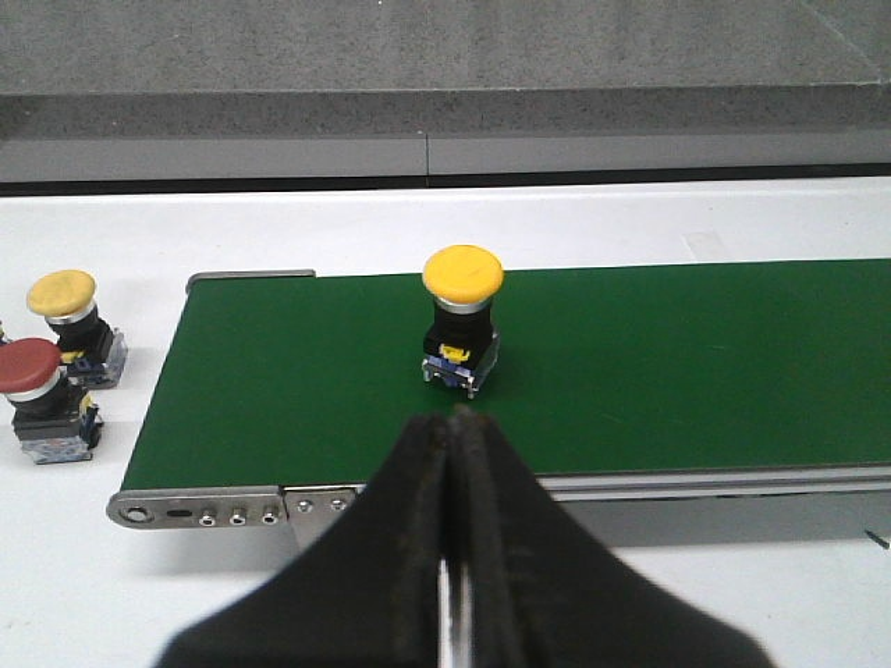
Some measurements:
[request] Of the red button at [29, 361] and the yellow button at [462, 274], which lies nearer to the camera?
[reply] The nearer one is the yellow button.
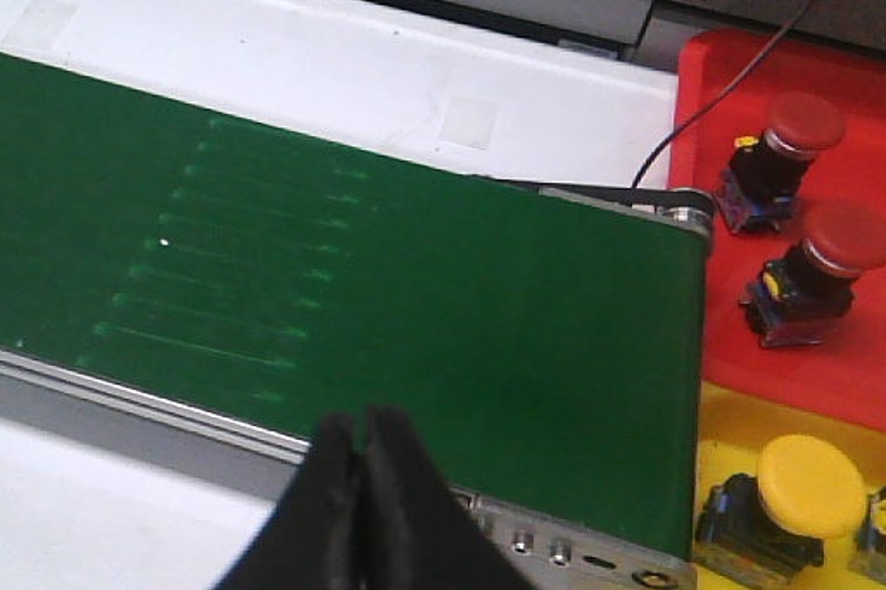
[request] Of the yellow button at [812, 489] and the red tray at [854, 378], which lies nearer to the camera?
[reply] The nearer one is the yellow button.
